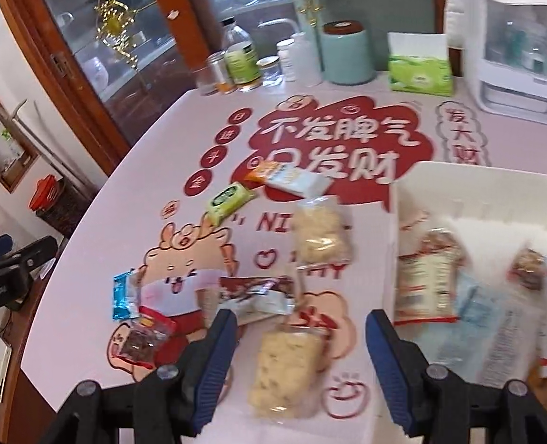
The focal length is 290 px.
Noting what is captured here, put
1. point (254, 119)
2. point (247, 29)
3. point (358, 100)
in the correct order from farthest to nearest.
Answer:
point (247, 29) > point (254, 119) > point (358, 100)

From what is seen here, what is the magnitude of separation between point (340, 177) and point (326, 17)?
0.454 m

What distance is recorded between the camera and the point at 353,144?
447mm

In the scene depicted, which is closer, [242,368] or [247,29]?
[242,368]

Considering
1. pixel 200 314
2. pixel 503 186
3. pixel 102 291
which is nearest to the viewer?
pixel 503 186

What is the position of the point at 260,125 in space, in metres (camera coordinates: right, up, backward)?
(-0.029, 0.191, -0.555)

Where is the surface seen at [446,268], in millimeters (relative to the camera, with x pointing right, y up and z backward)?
(163, -43, -238)

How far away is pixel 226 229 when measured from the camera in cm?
40.9

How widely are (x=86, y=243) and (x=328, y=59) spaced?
63.3 centimetres

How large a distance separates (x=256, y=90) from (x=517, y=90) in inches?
22.70

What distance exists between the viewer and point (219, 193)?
431mm

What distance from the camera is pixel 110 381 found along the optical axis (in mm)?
310

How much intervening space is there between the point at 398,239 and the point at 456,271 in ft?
0.251

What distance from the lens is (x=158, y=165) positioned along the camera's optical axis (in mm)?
583

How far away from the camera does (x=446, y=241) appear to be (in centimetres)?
25.9

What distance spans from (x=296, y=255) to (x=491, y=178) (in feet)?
0.811

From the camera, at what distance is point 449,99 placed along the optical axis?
466mm

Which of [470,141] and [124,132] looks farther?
[124,132]

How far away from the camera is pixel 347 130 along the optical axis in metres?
0.475

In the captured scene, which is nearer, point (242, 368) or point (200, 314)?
point (242, 368)

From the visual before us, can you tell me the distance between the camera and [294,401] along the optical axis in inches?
8.86

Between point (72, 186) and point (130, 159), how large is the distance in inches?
38.05

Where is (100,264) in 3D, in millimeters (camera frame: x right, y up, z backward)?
(-315, -71, -453)
